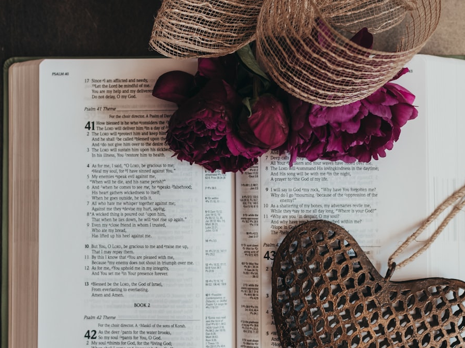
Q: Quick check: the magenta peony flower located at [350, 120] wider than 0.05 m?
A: Yes.
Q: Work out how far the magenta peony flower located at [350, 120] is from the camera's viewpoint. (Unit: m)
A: About 0.323 m.
